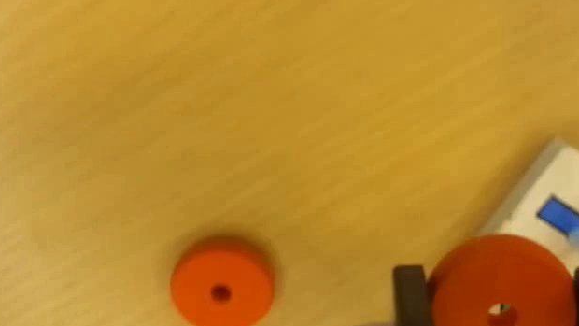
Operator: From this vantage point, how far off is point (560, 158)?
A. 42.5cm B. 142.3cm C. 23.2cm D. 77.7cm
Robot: C
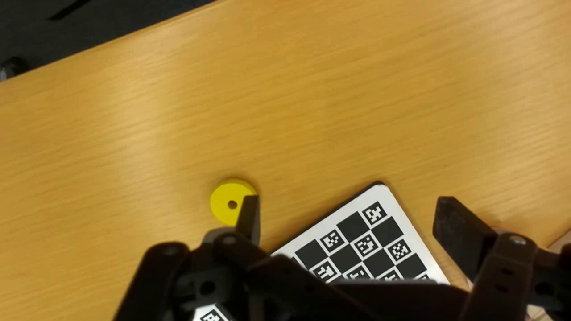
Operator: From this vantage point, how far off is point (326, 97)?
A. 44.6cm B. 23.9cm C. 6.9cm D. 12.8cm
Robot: B
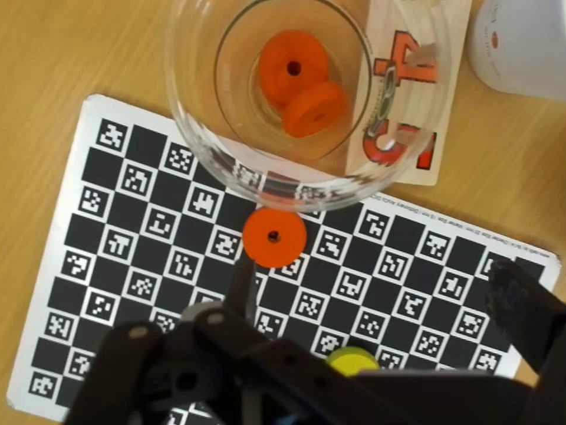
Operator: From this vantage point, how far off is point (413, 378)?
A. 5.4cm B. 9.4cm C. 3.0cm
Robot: B
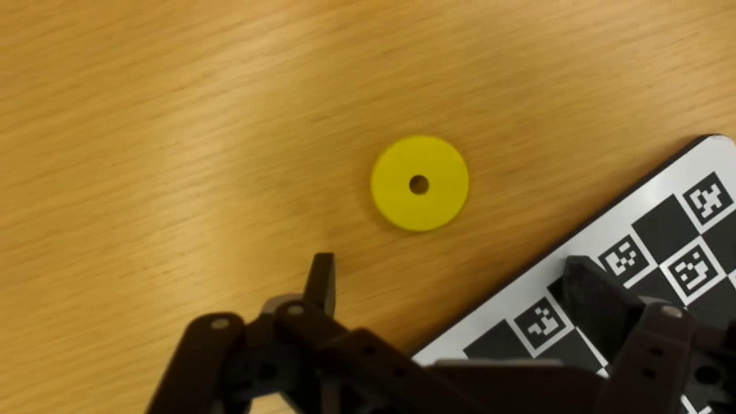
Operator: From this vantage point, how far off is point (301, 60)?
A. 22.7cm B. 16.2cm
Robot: B
